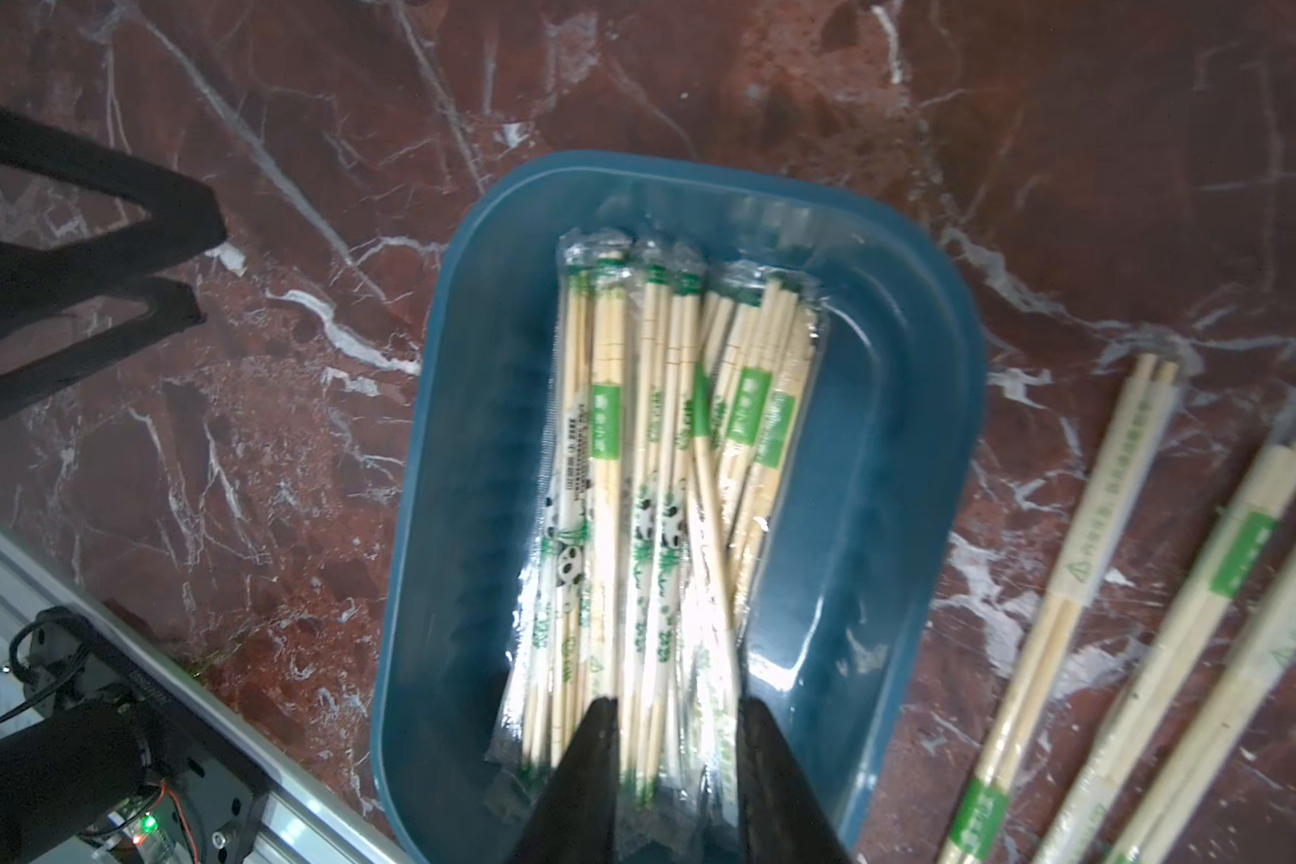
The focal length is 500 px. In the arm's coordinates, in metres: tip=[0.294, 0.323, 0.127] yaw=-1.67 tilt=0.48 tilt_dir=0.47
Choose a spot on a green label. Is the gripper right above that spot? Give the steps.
Green label: at (1253, 532)
Spot straight below the gripper: (751, 548)
Error right in the image ~ 0.158 m
Error up in the image ~ 0.018 m
Image right, in the arm's axes = (cos(yaw), sin(yaw)) = (cos(-1.67), sin(-1.67)) = (-0.099, -0.995)
Image up, in the arm's axes = (-sin(yaw), cos(yaw)) = (0.995, -0.099)
Move = error right * image right + error up * image up = 0.158 * (-0.099, -0.995) + 0.018 * (0.995, -0.099) = (0.002, -0.159) m
Target = tip + move = (0.294, 0.323) + (0.002, -0.159) = (0.296, 0.164) m
Length of the move = sqrt(0.002**2 + (-0.159)**2) = 0.159 m
Lined up (within 0.02 m)? 0.159 >= 0.02, so no
